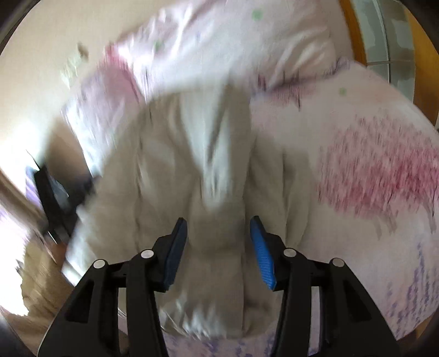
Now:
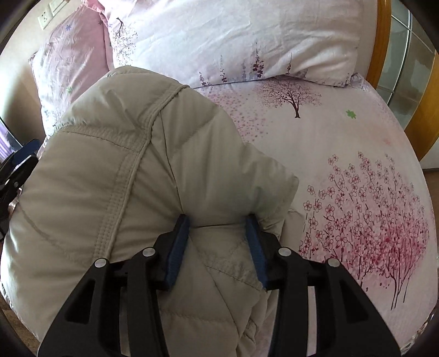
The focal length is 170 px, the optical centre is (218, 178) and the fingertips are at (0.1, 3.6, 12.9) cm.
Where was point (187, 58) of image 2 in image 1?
[208, 87]
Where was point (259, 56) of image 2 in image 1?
[259, 72]
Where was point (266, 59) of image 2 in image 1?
[264, 72]
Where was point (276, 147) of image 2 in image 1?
[289, 133]
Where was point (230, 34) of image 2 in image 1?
[232, 61]
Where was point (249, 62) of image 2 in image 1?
[254, 80]
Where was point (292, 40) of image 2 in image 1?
[277, 51]
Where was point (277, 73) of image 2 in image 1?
[276, 81]
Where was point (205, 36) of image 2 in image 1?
[215, 67]
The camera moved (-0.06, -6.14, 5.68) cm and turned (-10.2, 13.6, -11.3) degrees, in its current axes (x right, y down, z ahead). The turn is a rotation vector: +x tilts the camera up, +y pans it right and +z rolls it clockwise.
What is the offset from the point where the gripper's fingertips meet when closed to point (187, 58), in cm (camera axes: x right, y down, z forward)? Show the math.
Same point in image 1: (208, 87)
Lens distortion: too large to triangulate
Depth by eye ≈ 22.5 cm
Right of the camera ≈ -5.0 cm
Down from the camera ≈ -19.6 cm
From the fingertips = (right, down, depth) − fingertips = (-5.0, -19.6, 22.5) − (0.1, 3.6, 12.9) = (-5.1, -23.2, 9.6) cm
Between the fingers? no
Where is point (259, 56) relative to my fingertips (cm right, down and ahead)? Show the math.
Same point in image 1: (259, 72)
Lens distortion: too large to triangulate
Depth by eye ≈ 20.7 cm
Right of the camera ≈ 6.3 cm
Down from the camera ≈ -18.9 cm
From the fingertips = (right, down, depth) − fingertips = (6.3, -18.9, 20.7) − (0.1, 3.6, 12.9) = (6.2, -22.5, 7.8) cm
Between the fingers? no
